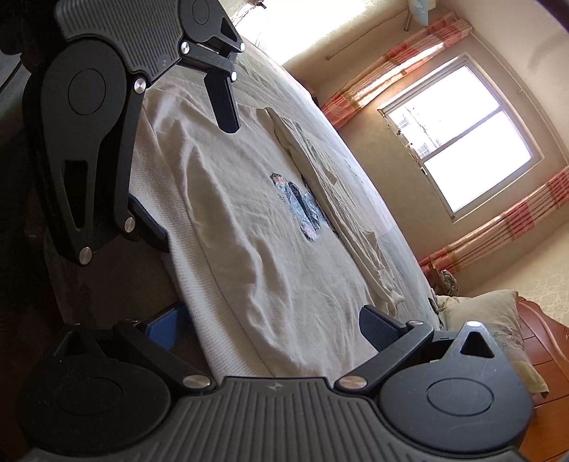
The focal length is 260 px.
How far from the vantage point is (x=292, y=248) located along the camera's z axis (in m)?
0.279

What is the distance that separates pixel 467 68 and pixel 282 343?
337.2 centimetres

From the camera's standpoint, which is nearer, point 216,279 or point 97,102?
point 97,102

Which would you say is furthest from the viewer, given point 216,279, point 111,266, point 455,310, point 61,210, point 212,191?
point 455,310

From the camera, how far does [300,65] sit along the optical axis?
223.1 centimetres

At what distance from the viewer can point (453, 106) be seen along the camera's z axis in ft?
6.770

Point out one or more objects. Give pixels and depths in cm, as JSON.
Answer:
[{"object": "pillow", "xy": [494, 320], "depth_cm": 74.5}]

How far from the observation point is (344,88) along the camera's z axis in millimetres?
2402

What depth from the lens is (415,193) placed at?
7.657 ft

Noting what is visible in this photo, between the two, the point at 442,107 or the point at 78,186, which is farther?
the point at 442,107

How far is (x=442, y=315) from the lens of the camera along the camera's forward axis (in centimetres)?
112.7

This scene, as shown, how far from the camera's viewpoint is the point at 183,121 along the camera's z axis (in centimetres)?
23.9

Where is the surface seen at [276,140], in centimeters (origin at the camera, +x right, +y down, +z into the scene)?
(0.2, -18.1, 43.8)

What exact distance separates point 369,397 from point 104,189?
0.386ft

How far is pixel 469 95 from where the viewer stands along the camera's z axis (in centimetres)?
193.7

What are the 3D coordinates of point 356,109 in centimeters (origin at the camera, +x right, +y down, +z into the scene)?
(82.6, -138.6, 237.6)

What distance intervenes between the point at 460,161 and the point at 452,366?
2926 millimetres

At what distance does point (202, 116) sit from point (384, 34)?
3.075 meters
